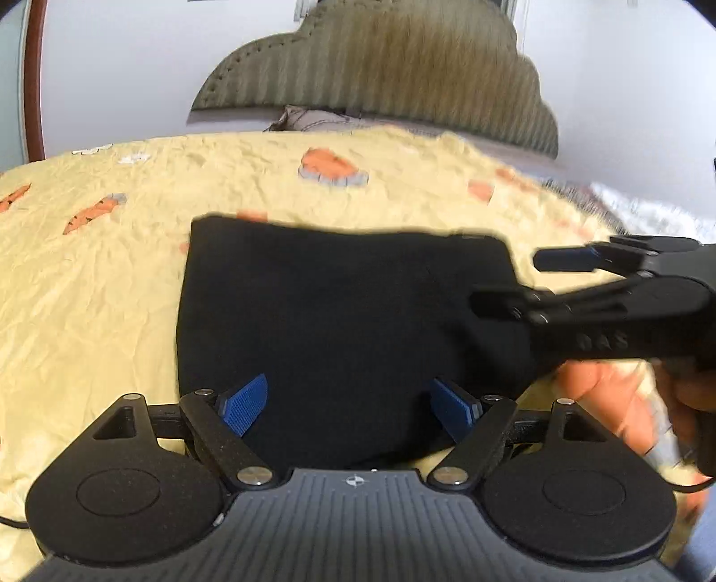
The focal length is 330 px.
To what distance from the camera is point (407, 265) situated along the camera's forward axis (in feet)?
0.82

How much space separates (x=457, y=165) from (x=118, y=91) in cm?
128.8

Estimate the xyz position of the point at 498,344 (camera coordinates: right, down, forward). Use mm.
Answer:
(92, 28, 199)

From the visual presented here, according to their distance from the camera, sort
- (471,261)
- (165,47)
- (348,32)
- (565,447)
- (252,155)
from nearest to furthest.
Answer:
(565,447) → (471,261) → (252,155) → (165,47) → (348,32)

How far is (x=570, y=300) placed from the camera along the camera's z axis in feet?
0.41

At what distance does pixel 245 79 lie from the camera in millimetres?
1044

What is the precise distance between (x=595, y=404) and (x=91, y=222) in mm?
502

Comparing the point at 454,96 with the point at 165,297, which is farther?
the point at 454,96

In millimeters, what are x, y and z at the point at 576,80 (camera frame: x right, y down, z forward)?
(1408, -1386, 1419)

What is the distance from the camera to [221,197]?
35.4cm

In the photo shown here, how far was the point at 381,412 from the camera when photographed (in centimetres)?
15.2

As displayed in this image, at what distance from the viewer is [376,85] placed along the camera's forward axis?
48.48 inches

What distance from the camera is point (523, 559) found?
1.43 inches

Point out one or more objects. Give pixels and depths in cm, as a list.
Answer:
- pillow [313,121]: 100.7 cm
- ribbed olive headboard [380,75]: 120.5 cm
- yellow bedspread [89,291]: 19.8 cm

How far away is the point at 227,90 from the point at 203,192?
101.8 cm

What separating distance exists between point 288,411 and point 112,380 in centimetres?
10.7

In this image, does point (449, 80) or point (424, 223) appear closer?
point (424, 223)

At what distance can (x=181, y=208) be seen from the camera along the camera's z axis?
0.32 m
